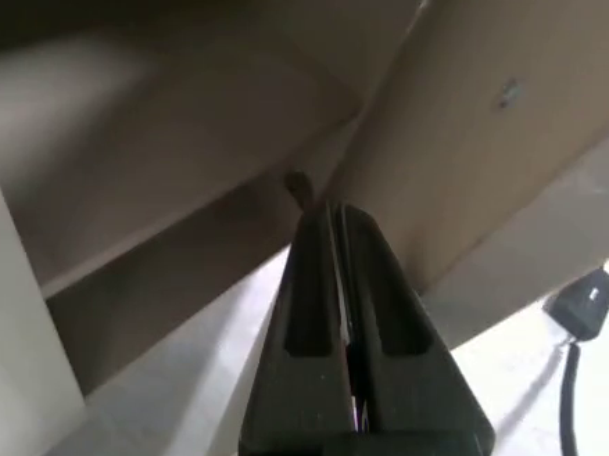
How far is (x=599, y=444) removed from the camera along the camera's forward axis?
2.713 feet

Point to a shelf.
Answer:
[136, 223]

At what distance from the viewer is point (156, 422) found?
633mm

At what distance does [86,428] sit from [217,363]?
20.1 centimetres

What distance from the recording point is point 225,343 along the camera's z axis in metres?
0.730

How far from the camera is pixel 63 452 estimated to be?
0.573m

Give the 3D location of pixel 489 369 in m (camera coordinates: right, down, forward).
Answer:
(0.348, 0.268, 0.840)

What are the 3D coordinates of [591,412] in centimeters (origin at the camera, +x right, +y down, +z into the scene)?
(55.8, 35.9, 85.5)

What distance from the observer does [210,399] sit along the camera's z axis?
26.55 inches

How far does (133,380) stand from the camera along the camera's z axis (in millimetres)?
650

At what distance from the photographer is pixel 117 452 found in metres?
0.596

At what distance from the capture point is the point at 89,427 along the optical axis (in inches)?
23.58
